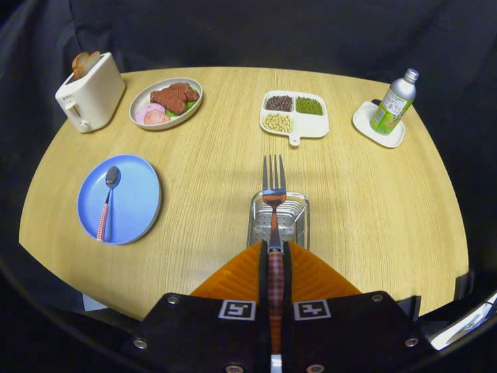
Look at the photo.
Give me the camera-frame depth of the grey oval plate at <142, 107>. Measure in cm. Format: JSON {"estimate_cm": 48.3}
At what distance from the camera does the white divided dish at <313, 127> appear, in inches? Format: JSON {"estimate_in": 18.4}
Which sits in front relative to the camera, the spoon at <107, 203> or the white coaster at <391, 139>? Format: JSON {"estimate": "spoon"}
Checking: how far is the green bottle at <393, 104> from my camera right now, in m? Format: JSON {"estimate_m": 0.385}
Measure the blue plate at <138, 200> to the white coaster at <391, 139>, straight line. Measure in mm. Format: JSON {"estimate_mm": 565}
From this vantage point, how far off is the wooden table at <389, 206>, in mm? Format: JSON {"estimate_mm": 356}
